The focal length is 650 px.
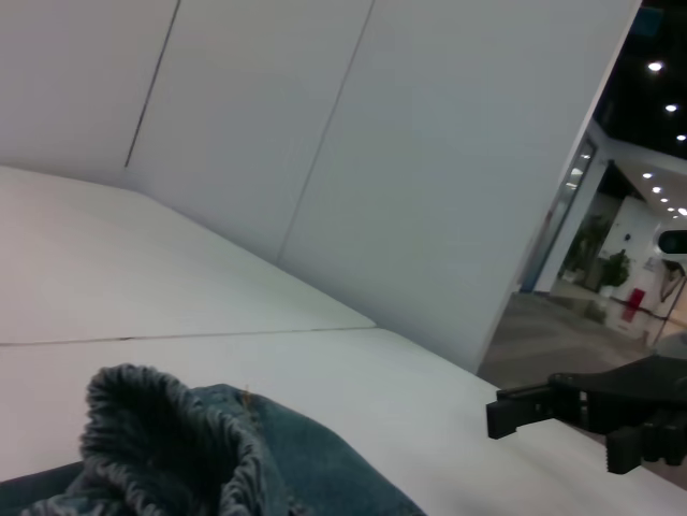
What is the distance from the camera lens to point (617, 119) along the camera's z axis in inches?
211.48

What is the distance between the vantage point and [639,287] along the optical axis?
491.1cm

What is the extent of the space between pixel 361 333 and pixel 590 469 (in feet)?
1.052

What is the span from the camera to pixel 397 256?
1.013 metres

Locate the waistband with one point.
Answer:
(160, 429)

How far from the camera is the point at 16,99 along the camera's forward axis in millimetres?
1026

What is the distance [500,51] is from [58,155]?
74.6cm

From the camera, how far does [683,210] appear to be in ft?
17.023

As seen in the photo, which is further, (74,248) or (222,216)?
(222,216)

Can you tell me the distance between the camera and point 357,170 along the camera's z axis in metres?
1.055

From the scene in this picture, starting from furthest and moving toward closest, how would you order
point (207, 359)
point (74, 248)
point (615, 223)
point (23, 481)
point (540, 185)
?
point (615, 223) → point (540, 185) → point (74, 248) → point (207, 359) → point (23, 481)

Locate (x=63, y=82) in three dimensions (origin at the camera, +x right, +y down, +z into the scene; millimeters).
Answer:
(-447, -294, 1083)

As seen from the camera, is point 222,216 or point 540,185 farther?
point 222,216

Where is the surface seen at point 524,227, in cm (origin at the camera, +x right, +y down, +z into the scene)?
(26.4, -4.8, 92.1)

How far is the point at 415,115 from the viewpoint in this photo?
1.010 meters

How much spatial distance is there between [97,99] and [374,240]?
54.9 cm

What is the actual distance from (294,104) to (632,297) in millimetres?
4469

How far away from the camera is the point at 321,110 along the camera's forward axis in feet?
3.593
